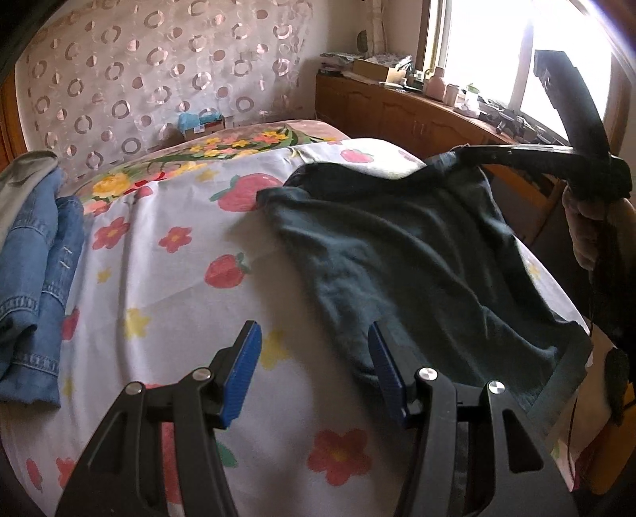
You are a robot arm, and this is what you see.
- Of the spot at (347, 67) and the spot at (202, 289), which has the smaller depth?
- Pretty sure it's the spot at (202, 289).
- What is the true 3D distance from the spot at (218, 204) to the spot at (347, 67)? Answer in m.
- Estimated: 1.857 m.
- How far is the spot at (218, 204) from me, looking through this camera? Answer in m.
- I'd estimate 0.233 m.
- Taking depth into account, what's the distance between the spot at (411, 286) and the spot at (457, 144)? Answer in m.
- About 1.233 m.
- Depth estimate for the spot at (457, 144), please. Answer in m.
- The camera is 0.995 m from the spot at (457, 144).
- how far away is the spot at (202, 289) from the spot at (117, 318)
Answer in m.
- Just about 0.078 m.
